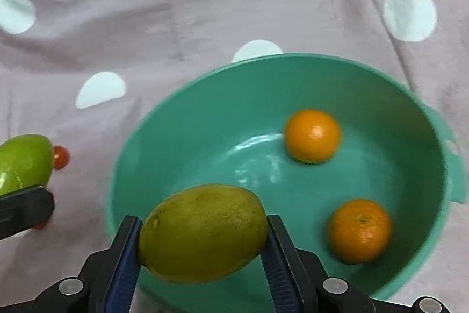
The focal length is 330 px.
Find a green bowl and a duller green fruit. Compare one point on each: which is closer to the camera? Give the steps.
Green bowl: pixel (218, 129), depth ≈ 27.7 cm
Duller green fruit: pixel (206, 231), depth ≈ 9.7 cm
Comparison: 9.7 < 27.7
Closer: duller green fruit
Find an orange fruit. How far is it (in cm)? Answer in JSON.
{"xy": [358, 229], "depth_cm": 17.7}
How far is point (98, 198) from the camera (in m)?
0.309
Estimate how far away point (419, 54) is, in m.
0.289
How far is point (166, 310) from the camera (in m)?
0.136
